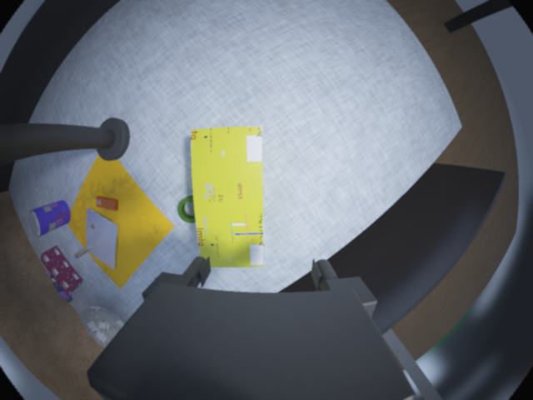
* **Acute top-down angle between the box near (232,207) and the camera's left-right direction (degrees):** 89
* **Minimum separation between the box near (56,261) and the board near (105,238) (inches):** 5.6
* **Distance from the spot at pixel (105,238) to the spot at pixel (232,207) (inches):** 13.5
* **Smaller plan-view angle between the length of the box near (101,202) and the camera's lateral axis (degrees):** 9
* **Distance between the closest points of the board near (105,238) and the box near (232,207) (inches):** 8.5
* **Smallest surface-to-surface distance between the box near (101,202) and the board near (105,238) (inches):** 0.6
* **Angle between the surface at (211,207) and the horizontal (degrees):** 0
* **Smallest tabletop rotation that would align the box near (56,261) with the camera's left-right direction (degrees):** 46
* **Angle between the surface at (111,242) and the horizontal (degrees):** 1
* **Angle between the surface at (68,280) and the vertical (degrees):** 0
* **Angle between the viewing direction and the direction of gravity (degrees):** 12
